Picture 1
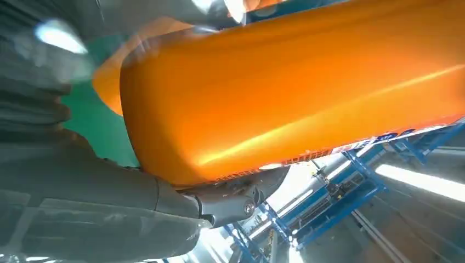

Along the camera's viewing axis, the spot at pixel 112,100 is 0.3 m out.
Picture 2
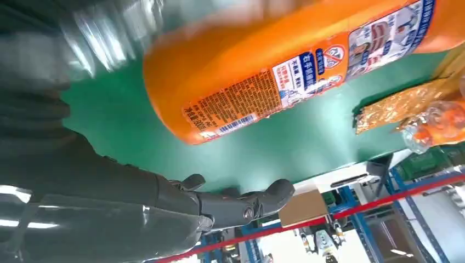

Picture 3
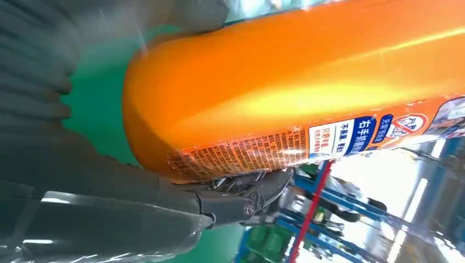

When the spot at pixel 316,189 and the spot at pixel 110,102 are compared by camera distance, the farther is the spot at pixel 316,189.
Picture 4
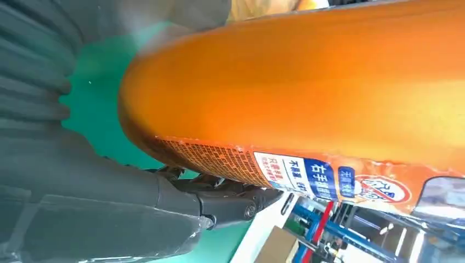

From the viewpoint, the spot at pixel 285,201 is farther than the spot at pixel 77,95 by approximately 0.9 m.
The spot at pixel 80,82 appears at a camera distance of 0.2 m.
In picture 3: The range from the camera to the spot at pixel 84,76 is 0.2 m.
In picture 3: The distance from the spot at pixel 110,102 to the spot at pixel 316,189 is 2.4 m.
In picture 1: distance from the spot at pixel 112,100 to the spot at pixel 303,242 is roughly 2.8 m
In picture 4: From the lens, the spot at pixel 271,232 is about 1.1 m away.
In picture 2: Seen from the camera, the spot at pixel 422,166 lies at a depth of 2.1 m.
